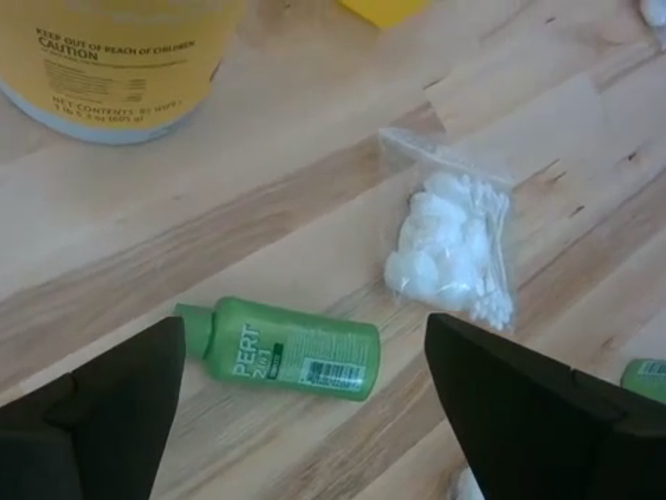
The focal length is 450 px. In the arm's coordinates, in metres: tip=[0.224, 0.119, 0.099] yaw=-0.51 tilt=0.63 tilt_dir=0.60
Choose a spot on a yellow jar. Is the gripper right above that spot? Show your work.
Yellow jar: pixel (108, 63)
Where the gripper would land: (229, 341)
Error right in the image ≈ -0.054 m
Error up in the image ≈ 0.089 m
Image right, in the arm's axes = (cos(yaw), sin(yaw)) = (cos(-0.51), sin(-0.51)) = (0.873, -0.488)
Image up, in the arm's axes = (-sin(yaw), cos(yaw)) = (0.488, 0.873)
Move = error right * image right + error up * image up = -0.054 * (0.873, -0.488) + 0.089 * (0.488, 0.873) = (-0.004, 0.104) m
New position = tip + move = (0.224, 0.119) + (-0.004, 0.104) = (0.220, 0.223) m
Distance to move = sqrt((-0.004)^2 + 0.104^2) = 0.104 m
Lined up (within 0.02 m)? 0.104 >= 0.02, so no
